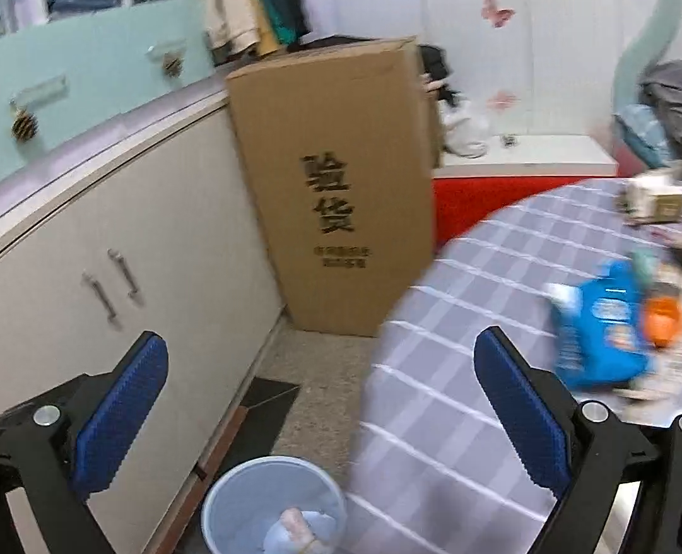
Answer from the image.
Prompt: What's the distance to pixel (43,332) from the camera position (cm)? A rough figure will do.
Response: 47

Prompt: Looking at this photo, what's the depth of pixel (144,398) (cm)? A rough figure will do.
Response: 9

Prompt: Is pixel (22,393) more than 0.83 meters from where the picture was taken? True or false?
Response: false

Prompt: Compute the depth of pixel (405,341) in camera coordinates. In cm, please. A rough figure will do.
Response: 26

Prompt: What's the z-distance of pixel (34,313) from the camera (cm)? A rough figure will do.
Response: 45

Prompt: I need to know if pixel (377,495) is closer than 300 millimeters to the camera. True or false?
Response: true

